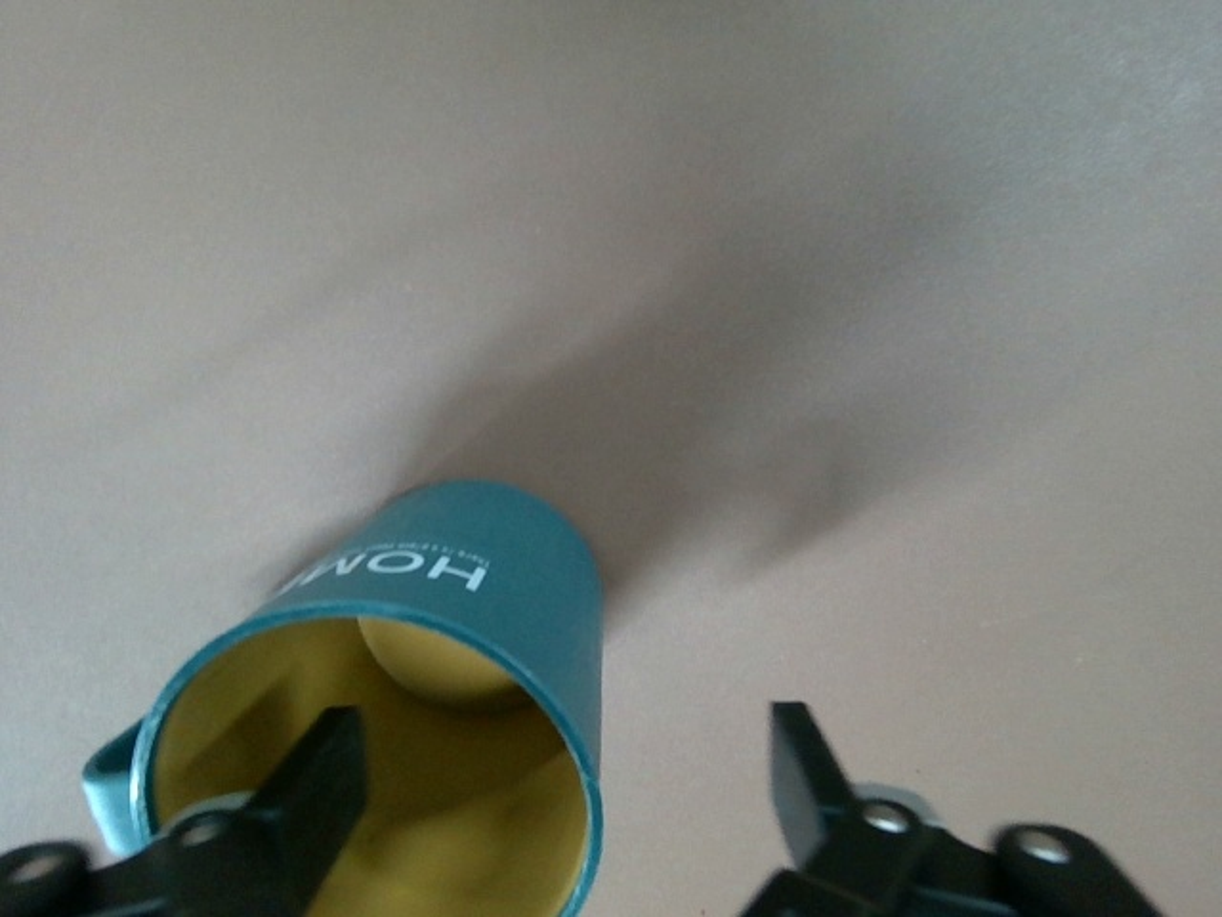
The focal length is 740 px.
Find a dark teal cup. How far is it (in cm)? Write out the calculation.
Pixel: (451, 621)
Edge pixels: (155, 699), (600, 699)
Size in the image = 600 - 155 = 445 px
Actual size ≈ 8.1 cm
Distance = focal length * actual size / size in the image = 740 * 8.1 / 445 = 13.5 cm
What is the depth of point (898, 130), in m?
0.19
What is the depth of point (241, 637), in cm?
12.7
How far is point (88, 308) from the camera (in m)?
0.20
